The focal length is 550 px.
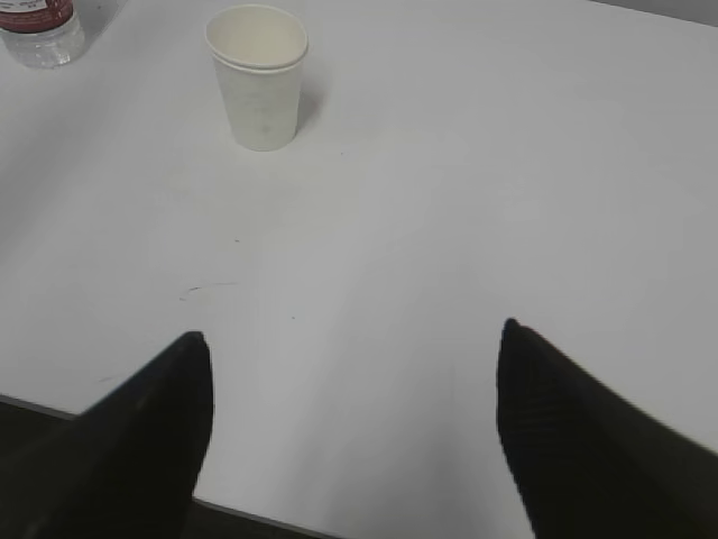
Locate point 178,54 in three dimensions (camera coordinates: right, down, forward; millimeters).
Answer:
(-169, -180, 513)

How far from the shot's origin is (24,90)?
46.5cm

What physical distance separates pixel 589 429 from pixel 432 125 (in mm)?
428

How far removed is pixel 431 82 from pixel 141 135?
263 millimetres

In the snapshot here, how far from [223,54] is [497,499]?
0.328 metres

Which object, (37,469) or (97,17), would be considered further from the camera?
(97,17)

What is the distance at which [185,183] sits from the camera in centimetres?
42.3

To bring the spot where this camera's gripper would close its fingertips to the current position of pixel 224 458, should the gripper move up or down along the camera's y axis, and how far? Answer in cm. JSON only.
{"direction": "down", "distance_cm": 9.2}

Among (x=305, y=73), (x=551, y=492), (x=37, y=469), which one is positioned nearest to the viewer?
(x=37, y=469)

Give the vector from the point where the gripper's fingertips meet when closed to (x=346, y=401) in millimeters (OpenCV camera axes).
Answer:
(-8, 67, 213)

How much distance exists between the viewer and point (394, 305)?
1.232 ft

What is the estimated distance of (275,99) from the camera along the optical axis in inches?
15.81

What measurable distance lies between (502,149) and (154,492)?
17.14 inches

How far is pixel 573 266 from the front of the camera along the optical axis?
408 millimetres

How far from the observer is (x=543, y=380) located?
3.82 inches

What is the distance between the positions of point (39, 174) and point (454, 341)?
32.8 cm

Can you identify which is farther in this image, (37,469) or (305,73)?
(305,73)

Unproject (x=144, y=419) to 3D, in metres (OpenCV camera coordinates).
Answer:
(-0.033, 0.026, 0.083)

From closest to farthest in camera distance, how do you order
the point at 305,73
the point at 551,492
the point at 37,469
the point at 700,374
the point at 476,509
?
the point at 37,469 < the point at 551,492 < the point at 476,509 < the point at 700,374 < the point at 305,73

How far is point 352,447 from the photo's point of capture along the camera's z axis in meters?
0.319

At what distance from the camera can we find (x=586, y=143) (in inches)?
19.25

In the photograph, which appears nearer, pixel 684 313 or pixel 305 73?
pixel 684 313

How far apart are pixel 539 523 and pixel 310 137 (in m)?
0.398

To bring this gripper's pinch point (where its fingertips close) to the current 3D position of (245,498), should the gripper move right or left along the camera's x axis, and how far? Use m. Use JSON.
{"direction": "left", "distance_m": 0.062}

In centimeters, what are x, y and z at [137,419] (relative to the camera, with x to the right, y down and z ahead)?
(-3.3, 2.5, 8.2)

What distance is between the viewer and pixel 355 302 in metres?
0.375

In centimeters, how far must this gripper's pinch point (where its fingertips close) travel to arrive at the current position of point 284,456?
21.7
